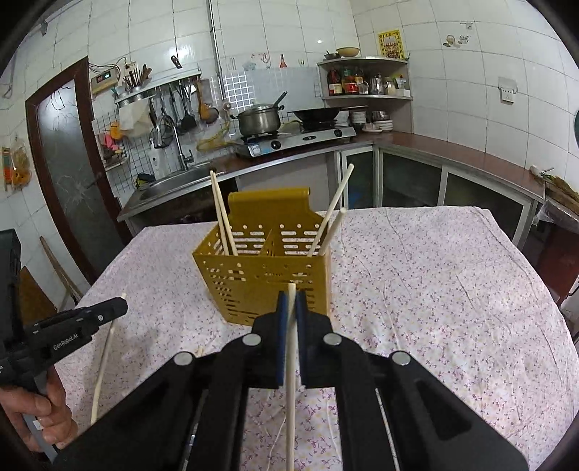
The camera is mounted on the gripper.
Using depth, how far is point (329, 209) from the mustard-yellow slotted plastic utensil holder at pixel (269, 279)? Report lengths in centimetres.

It's about 10.4 centimetres.

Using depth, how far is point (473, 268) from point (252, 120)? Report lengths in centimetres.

It's about 119.6 centimetres.

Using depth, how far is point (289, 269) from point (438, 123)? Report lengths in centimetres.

It's about 177.0 centimetres.

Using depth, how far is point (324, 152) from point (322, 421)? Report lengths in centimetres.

It's about 120.6 centimetres.

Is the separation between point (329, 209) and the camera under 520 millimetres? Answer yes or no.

Yes.

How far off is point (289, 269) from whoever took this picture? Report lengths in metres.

It's 0.221 metres away.

